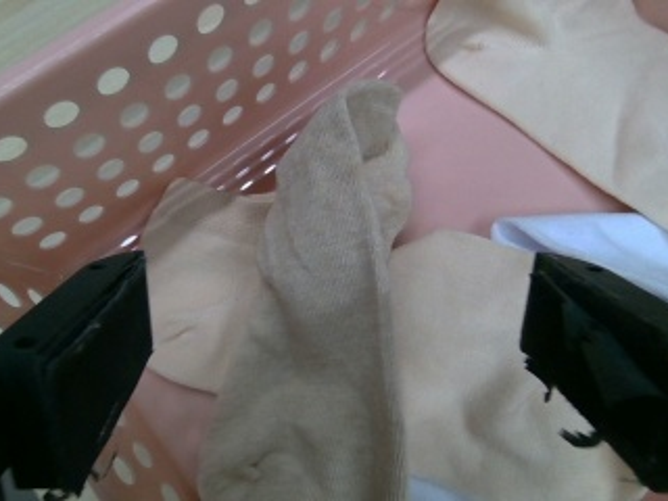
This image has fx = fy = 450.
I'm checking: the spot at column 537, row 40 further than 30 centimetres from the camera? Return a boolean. False
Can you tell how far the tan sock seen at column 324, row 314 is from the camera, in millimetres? Estimated at 130 millimetres.
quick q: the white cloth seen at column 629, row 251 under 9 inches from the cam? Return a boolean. True
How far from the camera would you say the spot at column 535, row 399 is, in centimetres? Depth: 14.4 centimetres.
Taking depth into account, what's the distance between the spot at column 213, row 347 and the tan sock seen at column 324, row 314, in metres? Roughly 0.051 metres in a straight line.
